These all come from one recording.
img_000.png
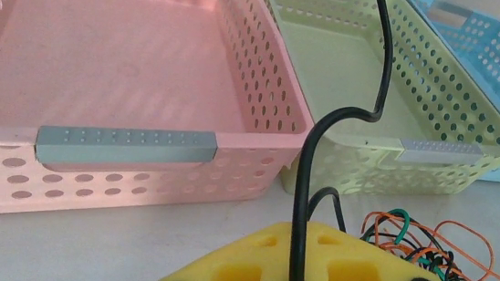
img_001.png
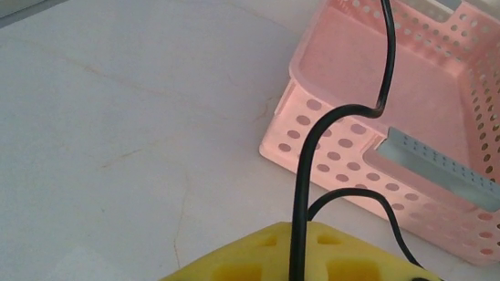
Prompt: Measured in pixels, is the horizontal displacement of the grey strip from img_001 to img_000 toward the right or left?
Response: left

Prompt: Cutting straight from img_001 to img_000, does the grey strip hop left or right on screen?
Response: left

